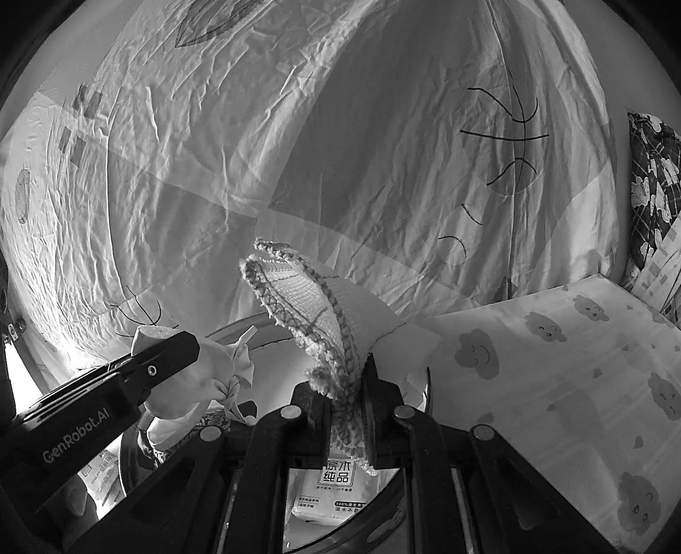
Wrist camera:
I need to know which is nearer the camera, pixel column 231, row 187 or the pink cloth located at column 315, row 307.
the pink cloth located at column 315, row 307
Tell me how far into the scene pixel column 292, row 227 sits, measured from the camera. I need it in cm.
approximately 27.7 centimeters
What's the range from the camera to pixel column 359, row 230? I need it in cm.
approximately 28.7 centimeters
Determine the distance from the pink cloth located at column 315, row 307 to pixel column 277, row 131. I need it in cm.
approximately 20.4 centimeters
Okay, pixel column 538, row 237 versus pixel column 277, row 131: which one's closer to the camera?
pixel column 277, row 131
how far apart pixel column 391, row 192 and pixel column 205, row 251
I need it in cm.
approximately 22.0 centimeters
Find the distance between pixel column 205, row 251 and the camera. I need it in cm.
approximately 26.9 centimeters
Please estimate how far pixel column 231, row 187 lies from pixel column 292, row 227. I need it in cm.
approximately 8.1 centimeters
